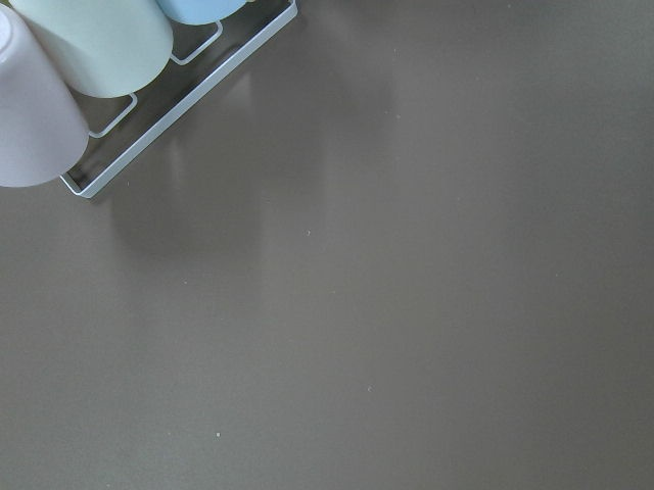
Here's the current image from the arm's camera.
**Question:** Give me the direct distance from pixel (x=573, y=69) to pixel (x=183, y=391). Measure in inches.
**Answer:** about 15.0 inches

**Question:** Depth reading at pixel (x=573, y=69)? Measure in inches.
**Answer:** about 13.9 inches

**Question:** From this vantage point, how far off is pixel (x=302, y=164)? Measure in inches.
**Answer:** about 14.6 inches

**Question:** Pixel (x=605, y=131): more than 8 inches from the lens or not? Return a boolean.
**Answer:** true

**Question:** Find the depth of pixel (x=183, y=391). Measure in inches.
**Answer:** about 14.4 inches

**Question:** Tell me the distance between the camera and pixel (x=607, y=385). Measure in inches.
**Answer:** about 13.2 inches

**Question:** How far into the scene is pixel (x=366, y=183), counting from the camera? Measure in inches.
**Answer:** about 14.3 inches

